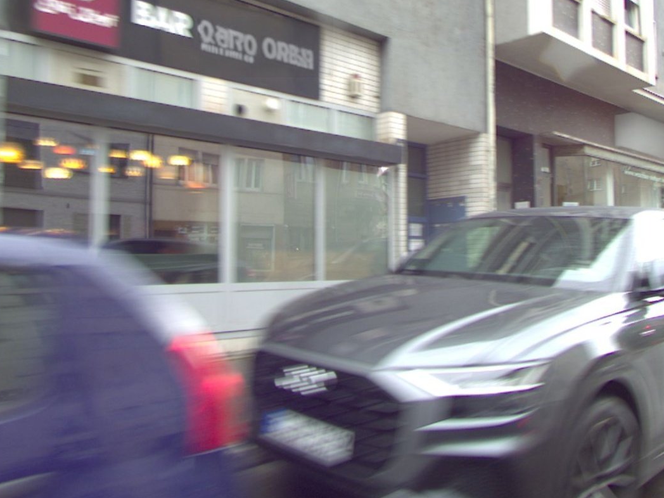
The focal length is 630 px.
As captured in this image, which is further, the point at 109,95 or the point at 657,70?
the point at 657,70

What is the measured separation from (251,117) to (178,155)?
1219 millimetres

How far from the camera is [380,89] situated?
938 centimetres

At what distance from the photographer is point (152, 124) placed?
21.5 feet

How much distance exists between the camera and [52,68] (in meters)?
6.15

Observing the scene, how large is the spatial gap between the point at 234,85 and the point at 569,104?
8.68 meters

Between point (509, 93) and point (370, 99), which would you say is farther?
point (509, 93)

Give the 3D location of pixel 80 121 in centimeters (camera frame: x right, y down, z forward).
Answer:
(-252, -123, 616)

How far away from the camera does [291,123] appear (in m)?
8.31

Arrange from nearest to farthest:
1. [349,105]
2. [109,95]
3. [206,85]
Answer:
1. [109,95]
2. [206,85]
3. [349,105]

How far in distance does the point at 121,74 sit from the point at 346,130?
3368 mm

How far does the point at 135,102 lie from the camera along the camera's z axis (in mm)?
6237

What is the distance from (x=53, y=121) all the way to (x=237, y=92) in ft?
7.40

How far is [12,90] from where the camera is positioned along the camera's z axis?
5.47 metres

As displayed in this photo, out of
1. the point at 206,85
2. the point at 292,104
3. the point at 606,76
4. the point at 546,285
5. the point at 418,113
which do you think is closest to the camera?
the point at 546,285

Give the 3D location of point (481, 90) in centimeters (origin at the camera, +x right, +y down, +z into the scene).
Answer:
(256, -262, 1079)

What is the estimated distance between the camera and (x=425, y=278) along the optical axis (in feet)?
12.4

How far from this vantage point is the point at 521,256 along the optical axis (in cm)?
524

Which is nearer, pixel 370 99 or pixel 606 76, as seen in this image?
pixel 370 99

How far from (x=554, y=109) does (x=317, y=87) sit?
22.0 feet

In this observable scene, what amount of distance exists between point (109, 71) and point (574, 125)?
406 inches

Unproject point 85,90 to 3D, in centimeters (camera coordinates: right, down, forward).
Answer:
(-238, -146, 591)

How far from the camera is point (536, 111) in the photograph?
12.5 metres
